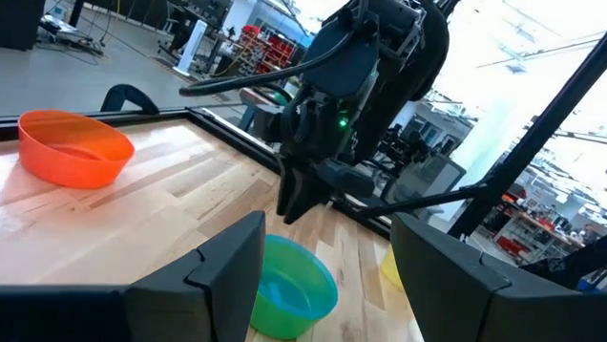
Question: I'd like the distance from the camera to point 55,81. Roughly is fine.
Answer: 273 cm

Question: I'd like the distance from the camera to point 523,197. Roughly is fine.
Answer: 449 cm

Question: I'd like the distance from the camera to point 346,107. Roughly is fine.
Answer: 31 cm

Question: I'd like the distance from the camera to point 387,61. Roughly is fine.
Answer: 30 cm

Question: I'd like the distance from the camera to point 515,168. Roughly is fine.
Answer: 68 cm

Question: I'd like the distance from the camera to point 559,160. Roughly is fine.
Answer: 423 cm

